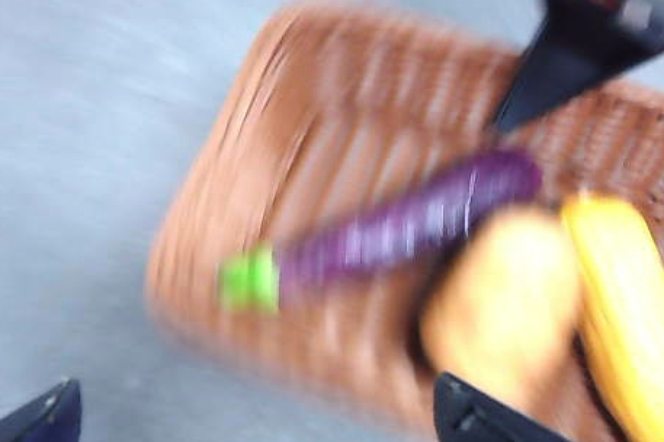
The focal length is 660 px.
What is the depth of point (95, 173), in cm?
56.2
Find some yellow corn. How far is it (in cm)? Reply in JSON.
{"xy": [648, 371], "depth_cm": 30.0}
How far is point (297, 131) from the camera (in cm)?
40.4
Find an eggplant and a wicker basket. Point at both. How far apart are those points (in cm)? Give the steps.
Eggplant: at (436, 215), depth ≈ 34.6 cm
Wicker basket: at (352, 102), depth ≈ 40.0 cm
Gap across the image ≈ 8.1 cm
Depth gap = 40.0 - 34.6 = 5.4 cm
Distance = √(gap across the image² + depth gap²) = √(8.1² + 5.4²) = 9.7 cm
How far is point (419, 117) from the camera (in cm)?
38.5
